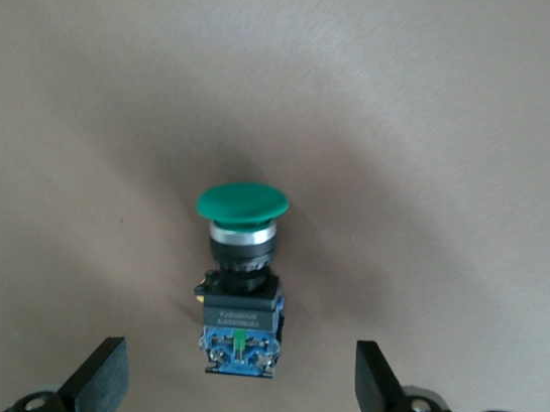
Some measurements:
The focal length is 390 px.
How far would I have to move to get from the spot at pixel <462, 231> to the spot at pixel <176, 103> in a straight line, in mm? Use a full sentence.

Measured point to point, the spot at pixel <462, 231> and the spot at pixel <176, 103> are 143 mm apart.

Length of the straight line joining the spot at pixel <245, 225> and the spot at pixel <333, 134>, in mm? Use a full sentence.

A string stretched from the spot at pixel <245, 225> to the spot at pixel <333, 134> would measure 57 mm.

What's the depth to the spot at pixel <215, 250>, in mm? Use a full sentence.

The camera sees the spot at pixel <215, 250> at a depth of 164 mm.

